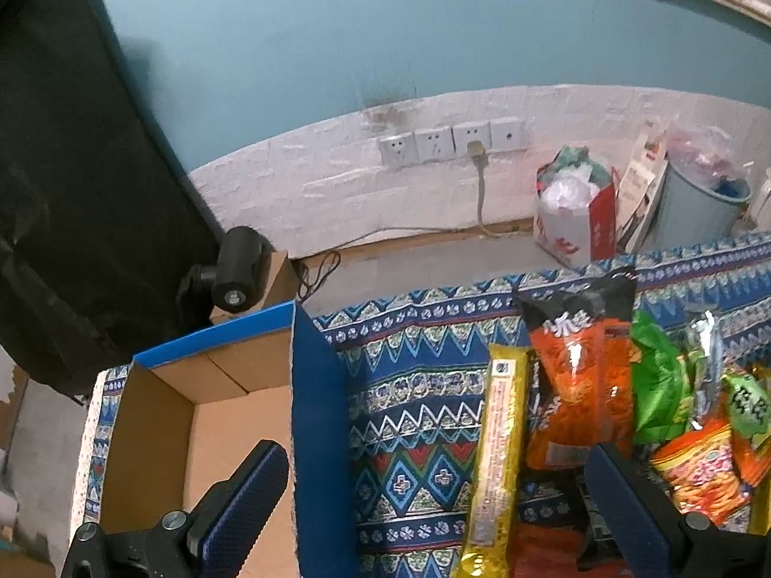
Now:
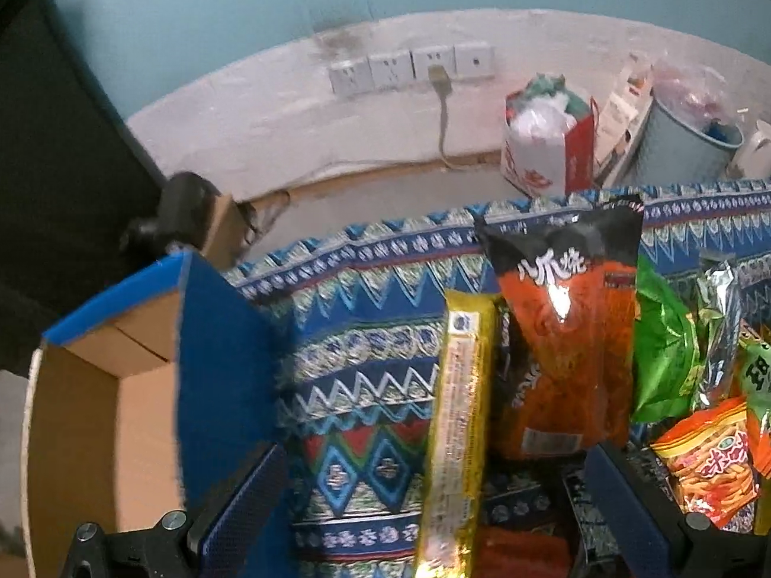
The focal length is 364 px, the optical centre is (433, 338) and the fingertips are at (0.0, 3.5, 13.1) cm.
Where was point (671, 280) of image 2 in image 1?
[672, 331]
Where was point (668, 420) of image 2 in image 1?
[665, 442]
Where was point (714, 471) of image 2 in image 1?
[703, 479]
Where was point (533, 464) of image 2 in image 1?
[555, 474]
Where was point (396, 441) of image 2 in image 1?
[450, 457]
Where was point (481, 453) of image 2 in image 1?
[516, 465]
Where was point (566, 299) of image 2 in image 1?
[577, 346]
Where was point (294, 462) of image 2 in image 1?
[363, 474]
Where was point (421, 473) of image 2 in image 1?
[469, 481]
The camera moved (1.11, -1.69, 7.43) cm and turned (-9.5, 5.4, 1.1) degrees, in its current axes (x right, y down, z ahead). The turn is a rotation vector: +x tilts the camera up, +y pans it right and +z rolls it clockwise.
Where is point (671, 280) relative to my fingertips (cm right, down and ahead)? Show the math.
Same point in image 1: (672, 331)
Lens distortion: too large to triangulate
Depth: about 27.1 cm
Right of the camera: about 21.2 cm
Down from the camera: about -5.2 cm
From the fingertips = (right, down, depth) - fingertips = (21.2, -5.2, 27.1) - (0.0, 3.5, 13.1) = (21.2, -8.7, 14.0) cm
Between the fingers? no
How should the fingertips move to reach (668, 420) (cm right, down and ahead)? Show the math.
Same point in image 1: (665, 442)
Lens distortion: too large to triangulate
Depth: about 21.8 cm
Right of the camera: about 17.0 cm
Down from the camera: about 5.9 cm
From the fingertips = (right, down, depth) - fingertips = (17.0, 5.9, 21.8) - (0.0, 3.5, 13.1) = (17.0, 2.4, 8.7) cm
Between the fingers? no
